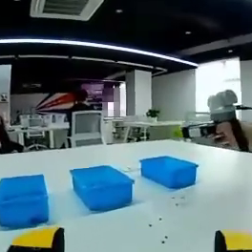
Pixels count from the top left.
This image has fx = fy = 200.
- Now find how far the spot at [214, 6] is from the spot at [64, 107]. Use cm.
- 385.2 cm
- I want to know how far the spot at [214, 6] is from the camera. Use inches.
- 97.7 in
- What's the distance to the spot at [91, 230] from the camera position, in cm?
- 32.1 cm
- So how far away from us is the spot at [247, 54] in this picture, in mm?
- 4132 mm
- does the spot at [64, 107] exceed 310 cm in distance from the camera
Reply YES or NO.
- YES
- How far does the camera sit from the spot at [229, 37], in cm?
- 350.2 cm
